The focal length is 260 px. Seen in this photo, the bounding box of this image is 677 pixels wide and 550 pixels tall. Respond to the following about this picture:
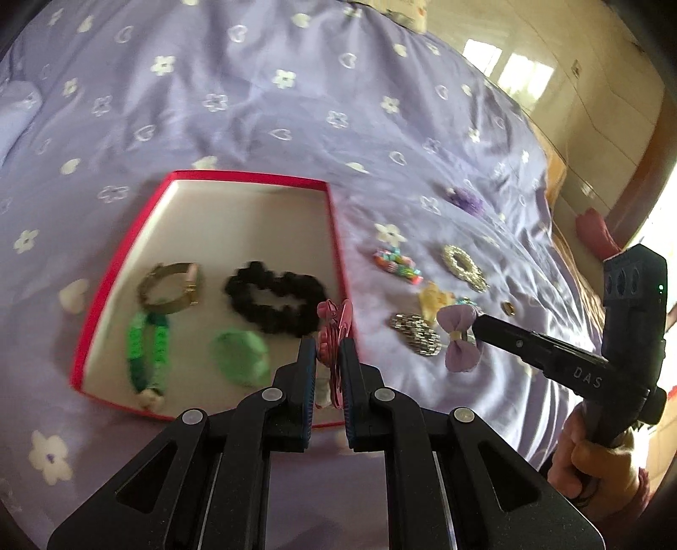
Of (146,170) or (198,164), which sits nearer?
(146,170)

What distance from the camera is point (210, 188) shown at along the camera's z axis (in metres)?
0.30

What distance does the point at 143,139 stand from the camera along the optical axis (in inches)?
11.88

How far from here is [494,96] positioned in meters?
0.53

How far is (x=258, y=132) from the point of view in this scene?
0.39 metres

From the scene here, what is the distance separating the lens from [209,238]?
254 millimetres

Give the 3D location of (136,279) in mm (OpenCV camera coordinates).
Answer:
(-179, 1, 199)

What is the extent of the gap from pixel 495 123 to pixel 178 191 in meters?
0.80

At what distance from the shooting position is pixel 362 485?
11.2 centimetres

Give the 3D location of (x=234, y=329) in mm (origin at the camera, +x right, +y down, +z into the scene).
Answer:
(-69, 39, 184)

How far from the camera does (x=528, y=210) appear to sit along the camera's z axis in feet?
2.09

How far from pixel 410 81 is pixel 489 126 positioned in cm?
28.2

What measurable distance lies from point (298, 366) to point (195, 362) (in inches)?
4.61

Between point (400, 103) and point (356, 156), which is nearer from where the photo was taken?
point (356, 156)

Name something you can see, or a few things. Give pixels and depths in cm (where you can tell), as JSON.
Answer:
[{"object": "soft lilac fabric bow", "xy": [459, 339], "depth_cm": 15.5}, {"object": "red cardboard box", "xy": [339, 237]}]

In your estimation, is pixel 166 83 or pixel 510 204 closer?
pixel 166 83

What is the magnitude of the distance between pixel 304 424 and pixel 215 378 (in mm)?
123

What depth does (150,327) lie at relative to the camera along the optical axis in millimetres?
170
